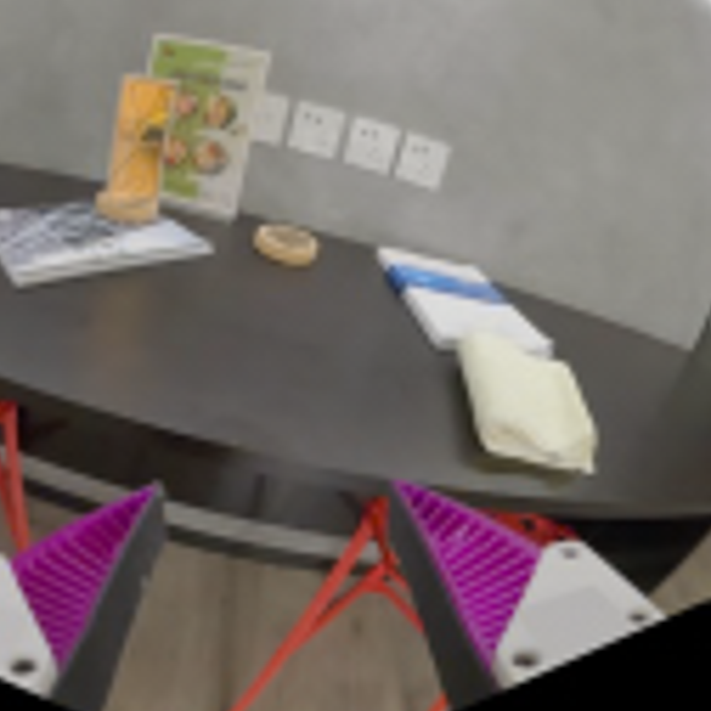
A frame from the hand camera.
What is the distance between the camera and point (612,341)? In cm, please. 95.0
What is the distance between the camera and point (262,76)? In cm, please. 70.8
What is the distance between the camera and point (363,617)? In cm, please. 139.0
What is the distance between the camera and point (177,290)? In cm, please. 57.9
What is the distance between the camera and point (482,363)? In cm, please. 56.2
